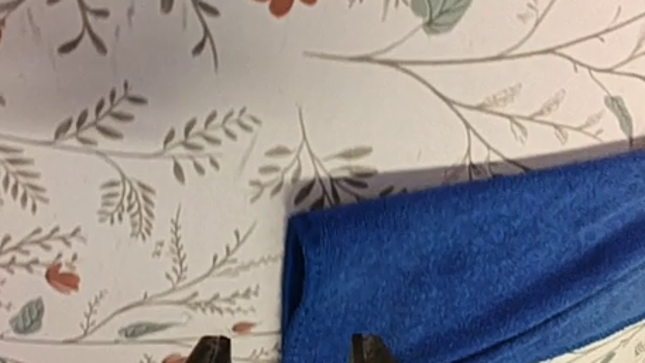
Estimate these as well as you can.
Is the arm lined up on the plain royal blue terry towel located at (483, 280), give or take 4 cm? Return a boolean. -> False
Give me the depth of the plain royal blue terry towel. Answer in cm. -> Roughly 17.4 cm.
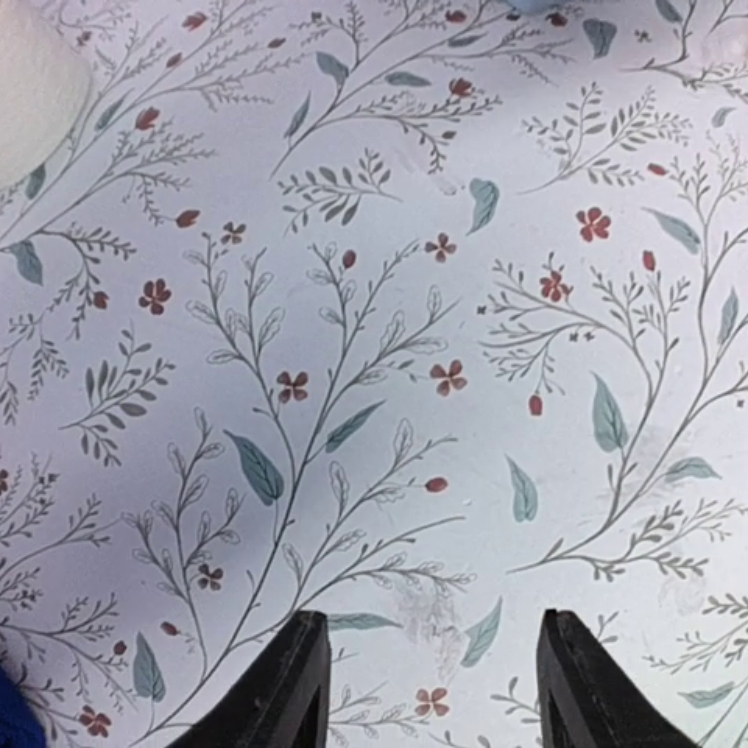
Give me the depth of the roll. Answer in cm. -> Roughly 17.9 cm.
